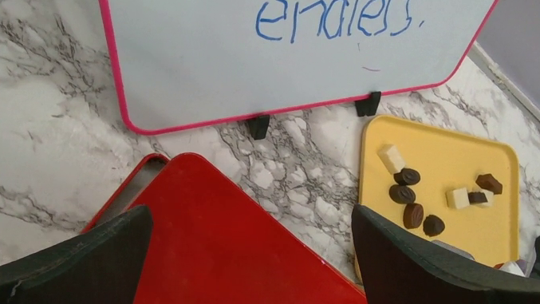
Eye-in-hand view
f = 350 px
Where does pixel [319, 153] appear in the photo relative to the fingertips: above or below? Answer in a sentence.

Pixel [319, 153] appears above the fingertips in the photo.

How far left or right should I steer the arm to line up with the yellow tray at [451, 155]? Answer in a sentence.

The TCP must translate sideways to align with the yellow tray, by 10.9 inches to the right.

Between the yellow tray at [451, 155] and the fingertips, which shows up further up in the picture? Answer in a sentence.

In the picture, the yellow tray at [451, 155] appears further up.

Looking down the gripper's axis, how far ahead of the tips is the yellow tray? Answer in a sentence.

Looking down the gripper's axis, the fingertips are behind the yellow tray by 9.9 inches.

